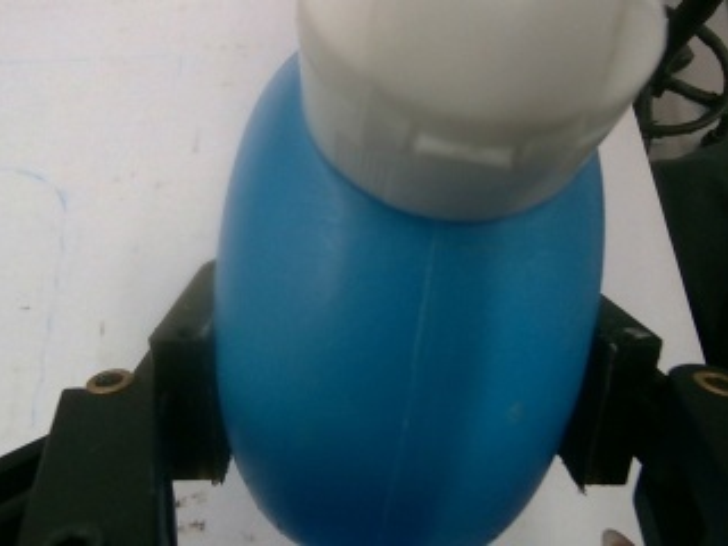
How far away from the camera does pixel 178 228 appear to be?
0.24 metres

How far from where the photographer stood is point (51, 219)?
0.776 feet

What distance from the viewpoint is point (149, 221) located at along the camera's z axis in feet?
0.79

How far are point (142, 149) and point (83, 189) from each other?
0.04m

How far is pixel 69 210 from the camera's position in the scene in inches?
9.40

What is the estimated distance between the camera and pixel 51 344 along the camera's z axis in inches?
8.52

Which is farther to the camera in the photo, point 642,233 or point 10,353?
point 642,233

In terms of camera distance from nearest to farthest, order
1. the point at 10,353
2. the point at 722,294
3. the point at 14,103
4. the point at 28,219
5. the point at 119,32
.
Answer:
the point at 10,353
the point at 28,219
the point at 14,103
the point at 119,32
the point at 722,294

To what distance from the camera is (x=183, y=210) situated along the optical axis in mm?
243

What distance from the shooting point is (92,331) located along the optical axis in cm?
22.0

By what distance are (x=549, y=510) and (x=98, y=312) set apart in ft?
0.71

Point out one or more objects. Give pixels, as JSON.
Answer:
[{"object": "white cap", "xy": [476, 92]}]

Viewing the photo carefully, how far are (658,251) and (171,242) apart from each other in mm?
239

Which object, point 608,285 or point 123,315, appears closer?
point 123,315

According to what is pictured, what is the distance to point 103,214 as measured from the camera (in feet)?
0.78

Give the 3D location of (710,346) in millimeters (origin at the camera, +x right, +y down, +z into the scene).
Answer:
(245, 52, 364)

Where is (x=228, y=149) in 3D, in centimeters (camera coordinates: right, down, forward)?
(-7.1, -6.5, 25.6)

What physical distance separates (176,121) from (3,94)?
0.10m
